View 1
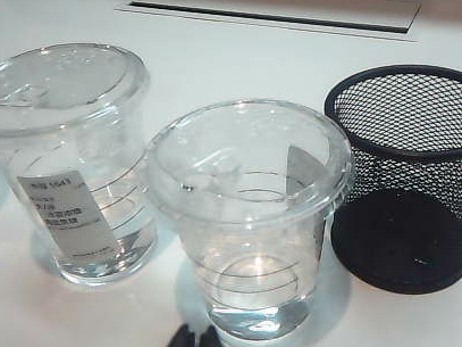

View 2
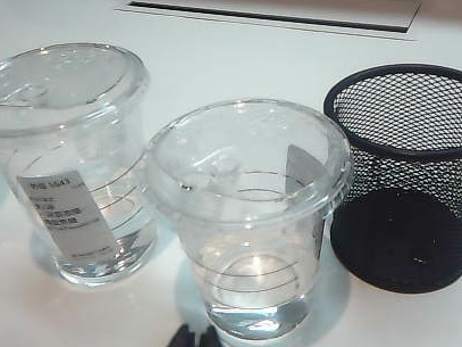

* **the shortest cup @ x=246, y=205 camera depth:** 20.5 centimeters.
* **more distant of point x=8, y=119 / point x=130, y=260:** Point x=130, y=260.
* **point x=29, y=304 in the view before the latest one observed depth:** 31.8 centimeters.
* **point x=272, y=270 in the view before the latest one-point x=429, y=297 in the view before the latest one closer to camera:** Point x=272, y=270 in the view before the latest one.
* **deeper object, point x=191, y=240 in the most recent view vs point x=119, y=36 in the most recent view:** Point x=119, y=36 in the most recent view.
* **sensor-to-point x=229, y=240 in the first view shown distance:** 21.2 centimeters.
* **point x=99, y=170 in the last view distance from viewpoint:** 26.9 centimeters.
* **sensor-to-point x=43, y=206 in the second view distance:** 27.6 centimeters.
